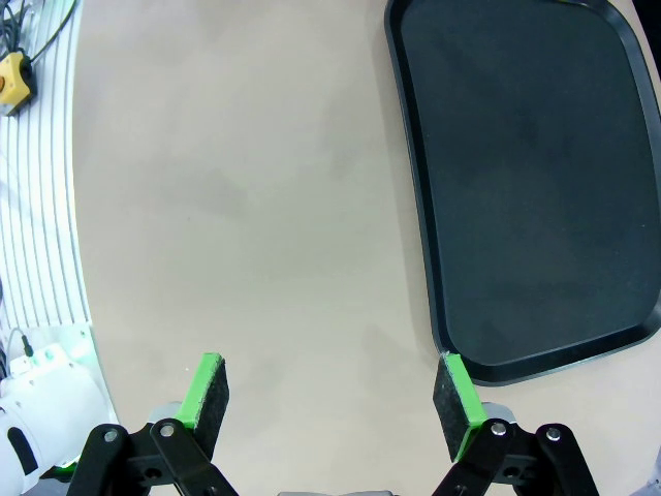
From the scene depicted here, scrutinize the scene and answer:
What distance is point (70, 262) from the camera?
1.417ft

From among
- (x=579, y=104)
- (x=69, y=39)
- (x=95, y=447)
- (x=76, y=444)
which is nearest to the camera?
(x=95, y=447)

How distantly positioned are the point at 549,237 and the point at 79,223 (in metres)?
0.415

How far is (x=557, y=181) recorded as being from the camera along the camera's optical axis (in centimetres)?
26.4

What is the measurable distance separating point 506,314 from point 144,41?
15.66 inches

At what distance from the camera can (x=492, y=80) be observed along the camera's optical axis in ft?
0.852

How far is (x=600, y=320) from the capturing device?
273 mm

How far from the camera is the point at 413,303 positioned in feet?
0.927

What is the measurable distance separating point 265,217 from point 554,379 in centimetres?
28.8

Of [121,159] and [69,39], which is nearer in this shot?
[121,159]

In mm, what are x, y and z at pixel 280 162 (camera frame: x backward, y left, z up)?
(-278, 40, 72)

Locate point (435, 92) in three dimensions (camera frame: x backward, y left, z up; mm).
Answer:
(-263, -80, 128)

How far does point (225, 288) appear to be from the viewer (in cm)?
28.9

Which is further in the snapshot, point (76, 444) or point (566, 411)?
point (76, 444)

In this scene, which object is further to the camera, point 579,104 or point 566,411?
point 566,411

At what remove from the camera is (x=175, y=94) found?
0.276 meters

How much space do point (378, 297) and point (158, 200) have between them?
7.70 inches

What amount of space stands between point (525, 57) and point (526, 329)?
230 millimetres

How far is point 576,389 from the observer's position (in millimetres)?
283

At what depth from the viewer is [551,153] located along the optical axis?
0.861 feet

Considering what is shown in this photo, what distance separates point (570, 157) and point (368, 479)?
33.6cm

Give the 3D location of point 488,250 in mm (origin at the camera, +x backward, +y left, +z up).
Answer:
(-273, -121, 5)

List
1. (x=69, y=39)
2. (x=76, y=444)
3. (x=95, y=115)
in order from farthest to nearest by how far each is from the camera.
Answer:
(x=69, y=39)
(x=76, y=444)
(x=95, y=115)
